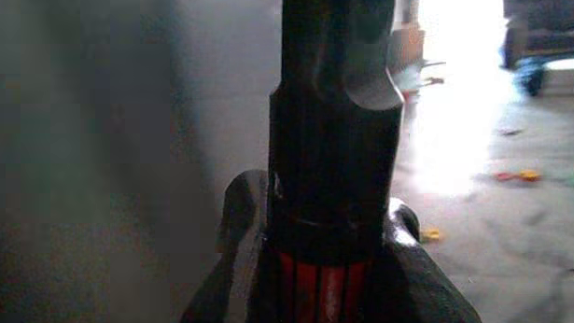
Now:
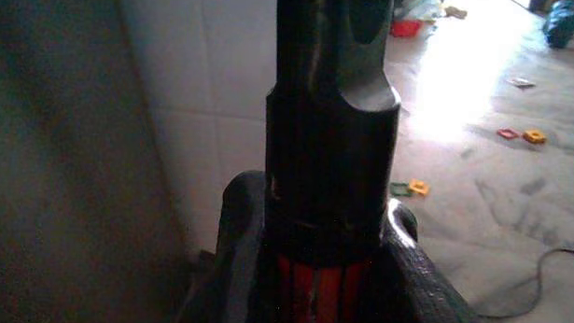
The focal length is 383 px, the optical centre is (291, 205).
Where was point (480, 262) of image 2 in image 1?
[500, 290]
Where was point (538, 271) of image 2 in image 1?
[554, 291]
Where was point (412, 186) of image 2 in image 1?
[427, 233]
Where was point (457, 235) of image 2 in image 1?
[476, 270]
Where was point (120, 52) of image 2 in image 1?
[197, 161]
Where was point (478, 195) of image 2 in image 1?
[488, 233]
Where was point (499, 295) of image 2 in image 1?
[523, 316]
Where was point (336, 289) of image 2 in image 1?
on the gripper
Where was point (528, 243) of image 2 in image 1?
[541, 268]
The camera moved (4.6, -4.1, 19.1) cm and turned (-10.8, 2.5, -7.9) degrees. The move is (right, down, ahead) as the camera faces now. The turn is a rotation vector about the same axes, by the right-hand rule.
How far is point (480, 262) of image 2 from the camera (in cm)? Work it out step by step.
In image 1: (500, 290)
Lens distortion: small
Without the rotation = (500, 290) rotated by (10.8, -2.5, 7.9) degrees = (465, 241)
Shift in y = 241 - 262 = -21 px
Pixels from centre = 241 - 205 = 36 px
Depth = (focal length · move down - pixels from centre · move ahead) / shift = (383 · (-4.1) - 36 · 19.1) / (-21) = (-1570.3 - 687.6) / (-21) = -2257.9 / (-21) = 107.5 cm
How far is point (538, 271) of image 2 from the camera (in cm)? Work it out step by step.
In image 1: (554, 291)
Lens distortion: small
Without the rotation = (554, 291) rotated by (10.8, -2.5, 7.9) degrees = (514, 248)
Shift in x = 514 - 538 = -24 px
Pixels from centre = 514 - 291 = 223 px
Depth = (focal length · move right - pixels from centre · move ahead) / shift = (383 · 4.6 - 223 · 19.1) / (-24) = (1761.8 - 4259.3) / (-24) = -2497.5 / (-24) = 104.1 cm
